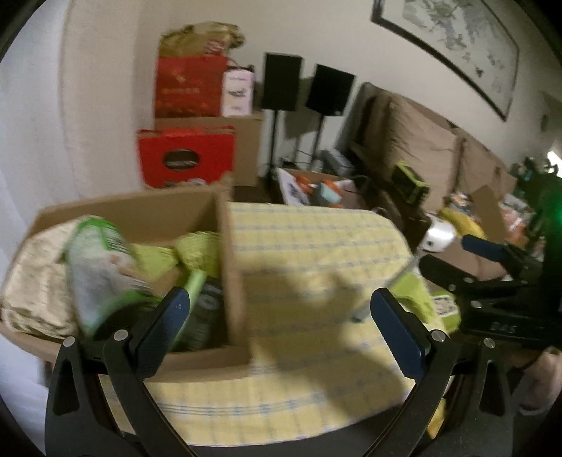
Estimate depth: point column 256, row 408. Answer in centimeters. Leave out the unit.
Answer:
16.8
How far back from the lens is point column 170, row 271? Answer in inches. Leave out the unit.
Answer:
10.8
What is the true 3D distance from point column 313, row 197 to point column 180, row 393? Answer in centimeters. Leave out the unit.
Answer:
73.0
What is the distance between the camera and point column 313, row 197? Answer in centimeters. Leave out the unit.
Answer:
79.0
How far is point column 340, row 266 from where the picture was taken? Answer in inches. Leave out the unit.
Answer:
13.5
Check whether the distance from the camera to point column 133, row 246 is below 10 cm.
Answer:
no
